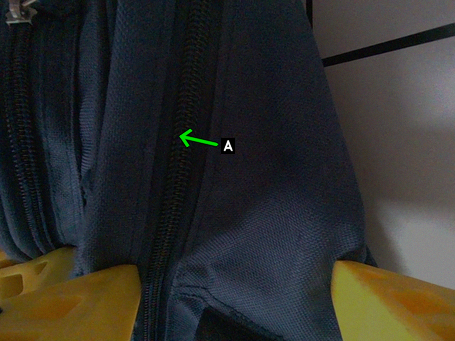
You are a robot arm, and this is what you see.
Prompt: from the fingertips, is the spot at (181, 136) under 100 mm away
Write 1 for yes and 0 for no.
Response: 1

